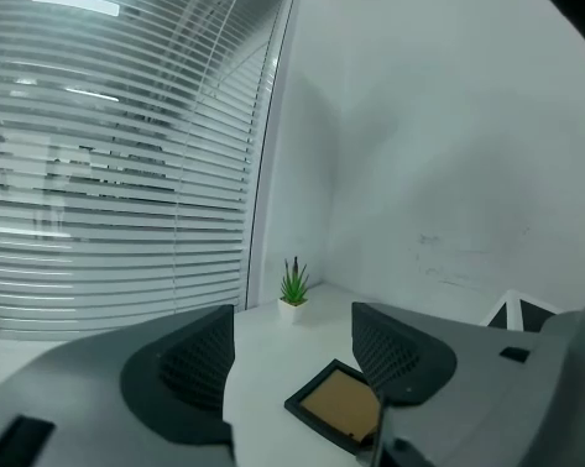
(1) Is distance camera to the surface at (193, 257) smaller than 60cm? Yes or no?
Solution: yes
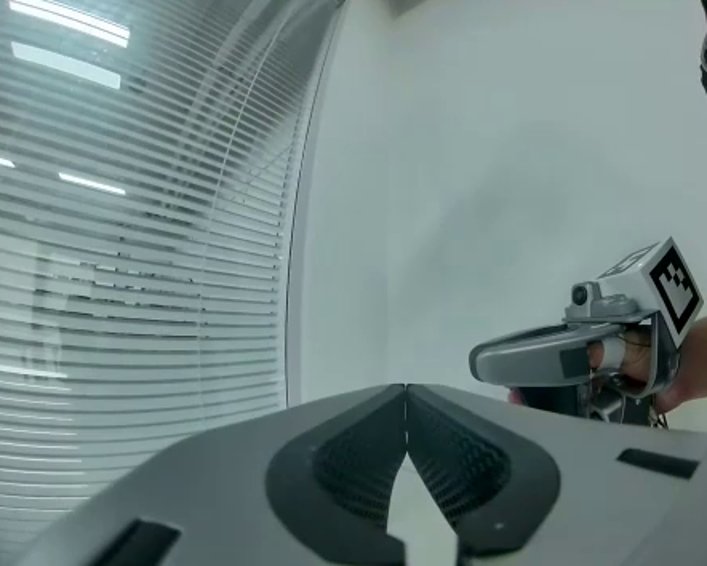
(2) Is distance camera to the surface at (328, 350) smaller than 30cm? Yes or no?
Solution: no
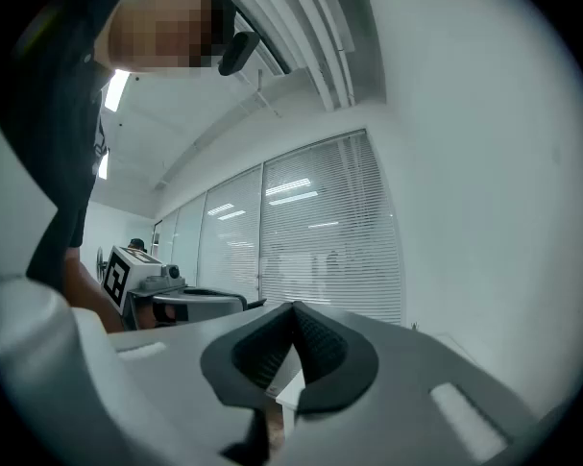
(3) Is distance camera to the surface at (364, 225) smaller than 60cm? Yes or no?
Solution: no
